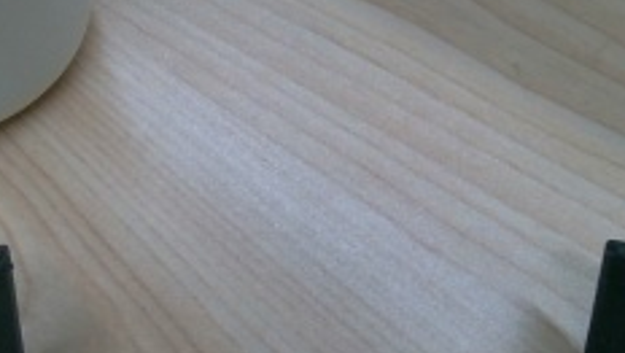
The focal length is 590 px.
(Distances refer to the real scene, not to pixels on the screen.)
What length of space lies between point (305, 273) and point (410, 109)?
0.043 metres

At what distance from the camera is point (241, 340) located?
9.7cm

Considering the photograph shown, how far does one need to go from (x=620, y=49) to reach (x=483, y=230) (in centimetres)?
5.8

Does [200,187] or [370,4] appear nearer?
[200,187]

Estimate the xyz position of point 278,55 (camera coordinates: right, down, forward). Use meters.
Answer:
(-0.008, -0.026, 0.130)

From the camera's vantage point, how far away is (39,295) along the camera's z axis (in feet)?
0.319

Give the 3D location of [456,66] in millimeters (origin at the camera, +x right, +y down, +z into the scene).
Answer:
(30, -23, 132)

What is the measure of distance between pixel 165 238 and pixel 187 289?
0.011 m

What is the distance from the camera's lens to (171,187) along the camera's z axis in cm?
11.1

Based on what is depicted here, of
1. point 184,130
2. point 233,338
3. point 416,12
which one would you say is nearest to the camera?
point 233,338

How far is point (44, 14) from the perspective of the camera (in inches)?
3.79

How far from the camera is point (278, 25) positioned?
13.4cm

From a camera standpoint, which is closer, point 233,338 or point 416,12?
point 233,338

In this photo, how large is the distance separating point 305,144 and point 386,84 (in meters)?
0.023

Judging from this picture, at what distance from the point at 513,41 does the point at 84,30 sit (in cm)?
9.4

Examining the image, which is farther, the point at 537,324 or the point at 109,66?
the point at 109,66

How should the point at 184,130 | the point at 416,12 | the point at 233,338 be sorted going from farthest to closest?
1. the point at 416,12
2. the point at 184,130
3. the point at 233,338

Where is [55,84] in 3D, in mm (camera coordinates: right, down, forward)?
(-55, -19, 121)

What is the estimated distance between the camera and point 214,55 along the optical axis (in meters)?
0.128

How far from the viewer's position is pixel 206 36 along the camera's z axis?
5.14 inches

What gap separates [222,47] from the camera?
12.9cm

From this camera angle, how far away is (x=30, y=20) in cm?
9.3
